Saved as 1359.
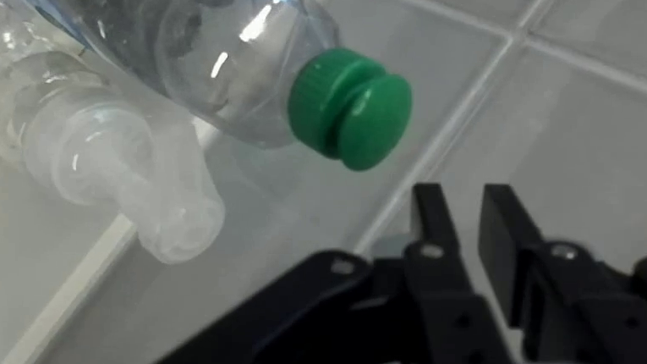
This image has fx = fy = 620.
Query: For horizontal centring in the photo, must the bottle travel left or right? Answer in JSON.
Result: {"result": "right"}
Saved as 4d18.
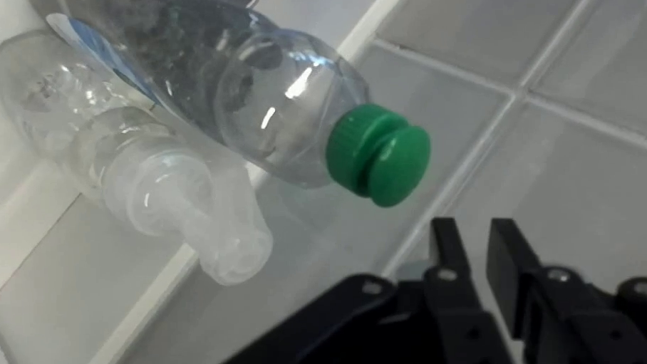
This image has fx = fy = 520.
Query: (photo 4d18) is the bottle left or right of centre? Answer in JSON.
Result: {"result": "left"}
